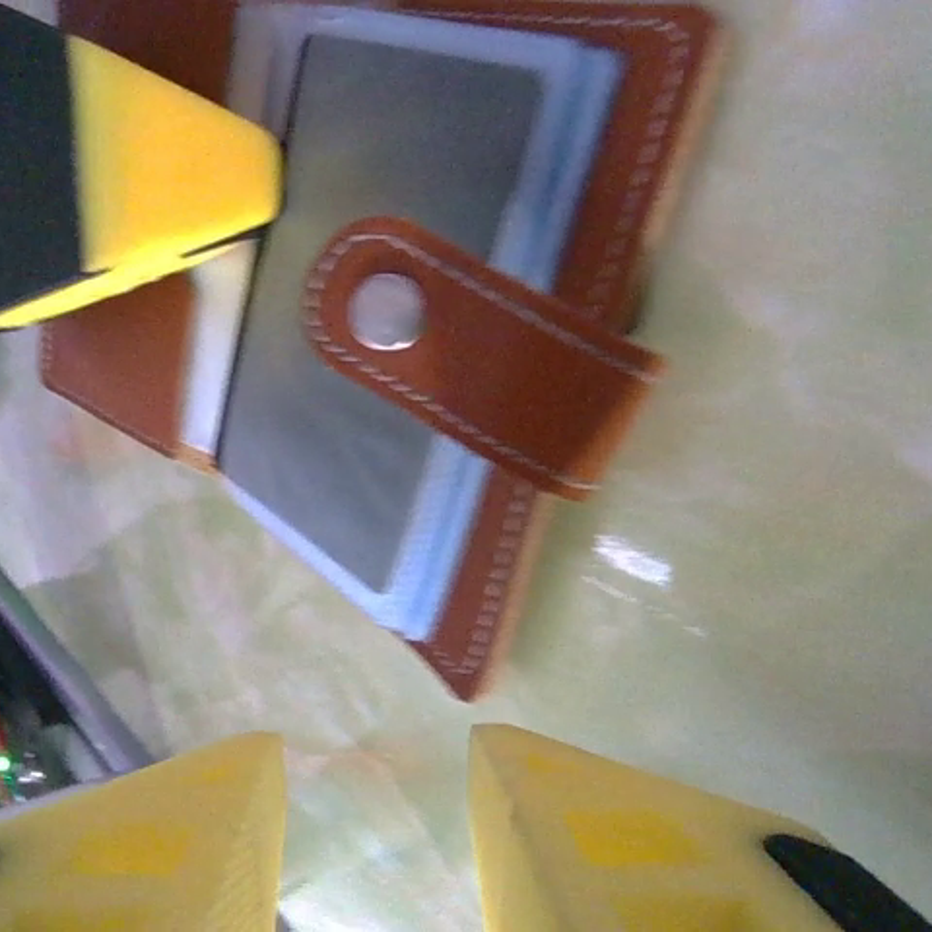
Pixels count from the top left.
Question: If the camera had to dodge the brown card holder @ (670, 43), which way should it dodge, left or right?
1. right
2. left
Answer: 2

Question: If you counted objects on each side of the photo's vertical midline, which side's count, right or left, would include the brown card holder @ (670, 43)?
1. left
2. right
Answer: 2

